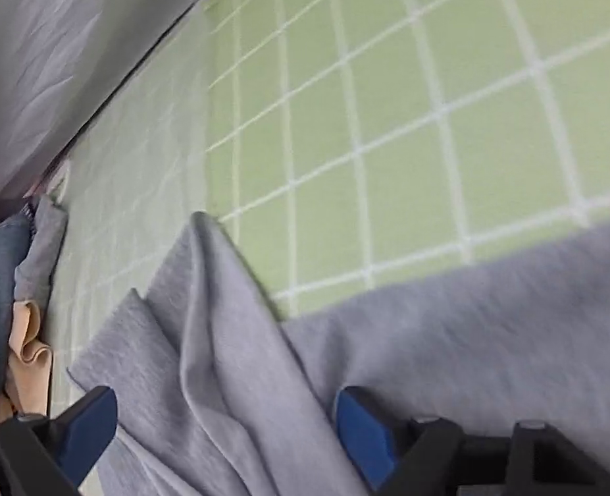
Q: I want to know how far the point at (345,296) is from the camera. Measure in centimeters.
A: I'd say 17.8 cm.
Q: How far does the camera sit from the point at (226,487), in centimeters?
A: 18.7 cm, roughly.
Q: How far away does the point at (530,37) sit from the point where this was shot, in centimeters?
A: About 13.8 cm.
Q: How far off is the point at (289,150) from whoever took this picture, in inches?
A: Estimated at 8.6 in.
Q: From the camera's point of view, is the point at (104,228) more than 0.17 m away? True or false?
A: true
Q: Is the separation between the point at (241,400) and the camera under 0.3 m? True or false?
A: true
